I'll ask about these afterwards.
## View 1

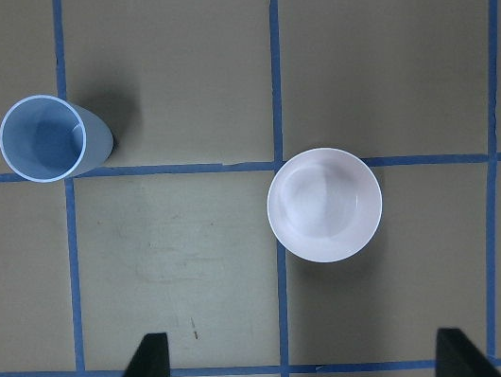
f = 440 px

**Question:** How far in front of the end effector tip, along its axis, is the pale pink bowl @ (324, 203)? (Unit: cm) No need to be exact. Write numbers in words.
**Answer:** thirty-four centimetres

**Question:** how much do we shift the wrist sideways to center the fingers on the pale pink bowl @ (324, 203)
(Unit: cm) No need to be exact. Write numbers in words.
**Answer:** right five centimetres

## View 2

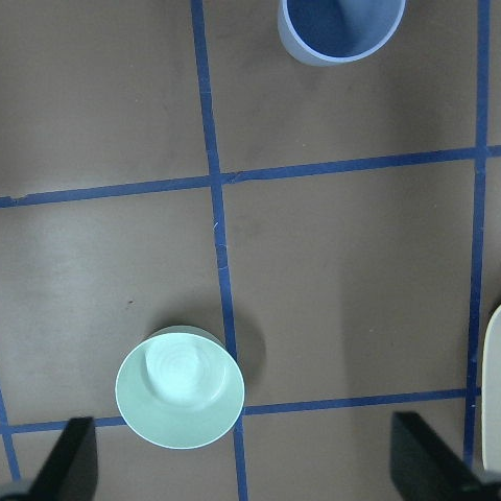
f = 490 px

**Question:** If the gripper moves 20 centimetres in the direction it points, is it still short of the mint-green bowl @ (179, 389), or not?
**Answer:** yep

